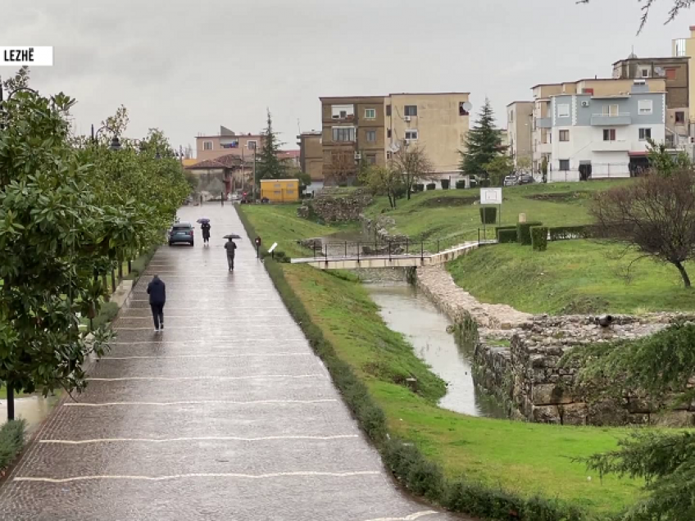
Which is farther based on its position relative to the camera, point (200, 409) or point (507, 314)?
point (507, 314)

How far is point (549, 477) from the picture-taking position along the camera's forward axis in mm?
13719

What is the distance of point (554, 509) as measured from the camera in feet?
37.1

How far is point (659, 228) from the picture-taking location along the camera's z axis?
32062 millimetres

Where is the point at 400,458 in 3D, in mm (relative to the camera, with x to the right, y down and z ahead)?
(650, 2435, 13758)

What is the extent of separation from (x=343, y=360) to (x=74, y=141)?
19186 mm

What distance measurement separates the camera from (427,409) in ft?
61.0

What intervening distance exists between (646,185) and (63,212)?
26435 millimetres

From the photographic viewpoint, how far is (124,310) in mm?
30906

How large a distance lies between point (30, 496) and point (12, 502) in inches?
11.2

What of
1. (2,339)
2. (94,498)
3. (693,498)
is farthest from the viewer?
(94,498)

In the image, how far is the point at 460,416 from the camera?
18609 millimetres

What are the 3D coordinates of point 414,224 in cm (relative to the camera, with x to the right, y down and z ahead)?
(410, -219, 6856)

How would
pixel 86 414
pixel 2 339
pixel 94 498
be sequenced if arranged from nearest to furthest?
pixel 2 339
pixel 94 498
pixel 86 414

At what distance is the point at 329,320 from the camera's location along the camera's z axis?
28.5 metres

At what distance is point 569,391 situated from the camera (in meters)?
20.9

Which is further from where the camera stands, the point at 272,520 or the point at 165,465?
the point at 165,465

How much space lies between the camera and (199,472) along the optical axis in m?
14.1

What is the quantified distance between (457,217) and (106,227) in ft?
180

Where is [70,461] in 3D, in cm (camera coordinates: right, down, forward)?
(-362, 263, 1459)

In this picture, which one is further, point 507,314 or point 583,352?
point 507,314

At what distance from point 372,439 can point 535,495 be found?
14.1ft

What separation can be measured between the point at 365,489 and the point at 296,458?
174 cm
